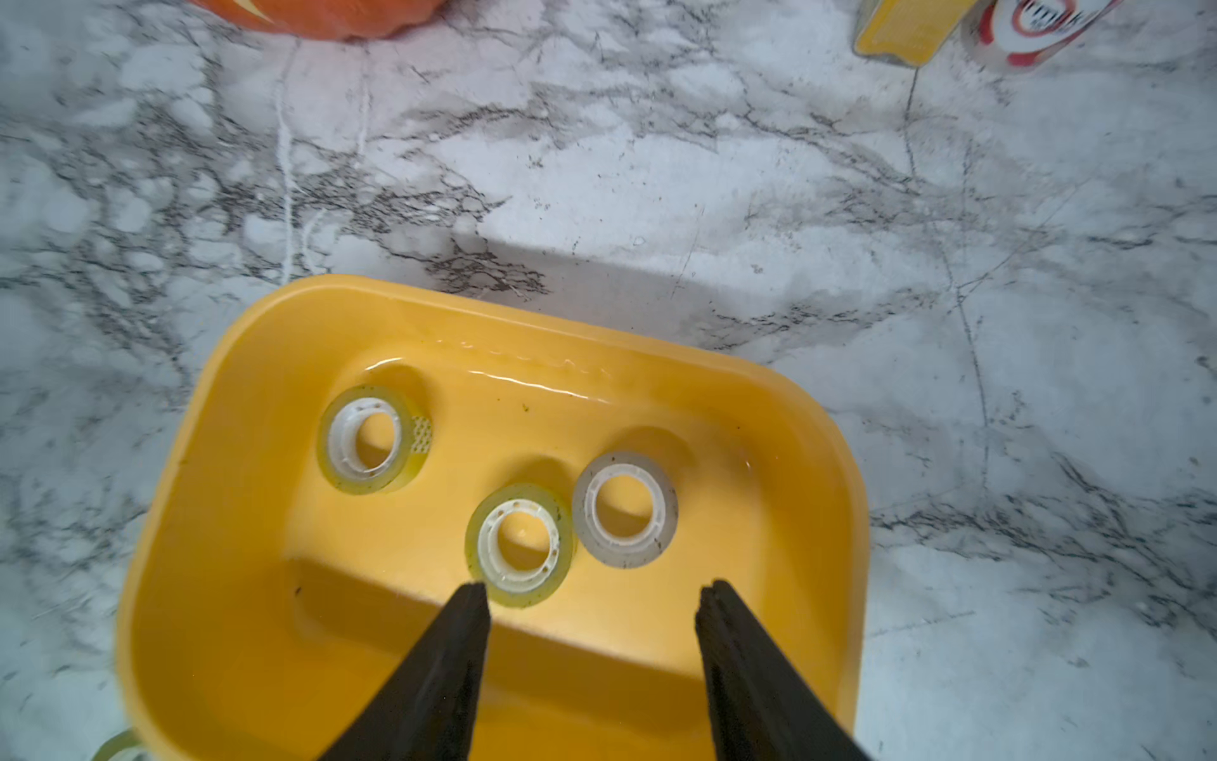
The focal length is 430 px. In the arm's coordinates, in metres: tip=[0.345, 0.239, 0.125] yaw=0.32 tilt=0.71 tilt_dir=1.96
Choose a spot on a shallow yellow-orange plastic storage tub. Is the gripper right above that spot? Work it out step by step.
Shallow yellow-orange plastic storage tub: pixel (289, 582)
Spot straight below the gripper: (608, 555)
Gap right in the image ≈ -0.152 m
Gap up in the image ≈ -0.017 m
Image right, in the arm's axes = (cos(yaw), sin(yaw)) = (cos(0.32), sin(0.32)) = (0.949, 0.315)
Image up, in the arm's axes = (-sin(yaw), cos(yaw)) = (-0.315, 0.949)
Move = gap right × image right + gap up × image up = -0.152 × (0.949, 0.315) + (-0.017) × (-0.315, 0.949) = (-0.139, -0.064) m
Goal = tip + move = (0.345, 0.239) + (-0.139, -0.064) = (0.206, 0.175) m
Distance to move = √((-0.139)² + (-0.064)²) = 0.153 m
Lined up (within 0.02 m)? 0.153 ≥ 0.02, so no
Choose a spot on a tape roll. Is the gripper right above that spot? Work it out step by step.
Tape roll: pixel (517, 588)
Spot straight below the gripper: (608, 555)
Gap right in the image ≈ -0.039 m
Gap up in the image ≈ -0.013 m
Image right, in the arm's axes = (cos(yaw), sin(yaw)) = (cos(0.32), sin(0.32)) = (0.949, 0.315)
Image up, in the arm's axes = (-sin(yaw), cos(yaw)) = (-0.315, 0.949)
Move = gap right × image right + gap up × image up = -0.039 × (0.949, 0.315) + (-0.013) × (-0.315, 0.949) = (-0.033, -0.025) m
Goal = tip + move = (0.345, 0.239) + (-0.033, -0.025) = (0.312, 0.214) m
Distance to move = √((-0.033)² + (-0.025)²) = 0.041 m
Lined up (within 0.02 m)? 0.041 ≥ 0.02, so no
